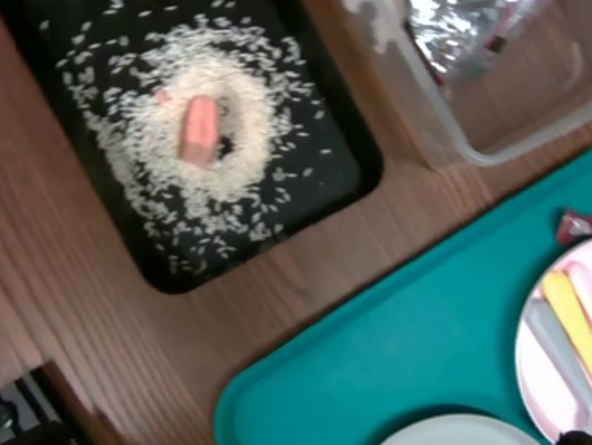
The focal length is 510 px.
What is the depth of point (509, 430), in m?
0.394
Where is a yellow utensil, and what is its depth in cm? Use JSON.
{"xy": [558, 292], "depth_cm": 38.4}
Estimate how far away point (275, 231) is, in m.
0.384
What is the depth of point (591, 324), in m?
0.391
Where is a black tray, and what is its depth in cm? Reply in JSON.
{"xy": [346, 177], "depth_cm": 38.7}
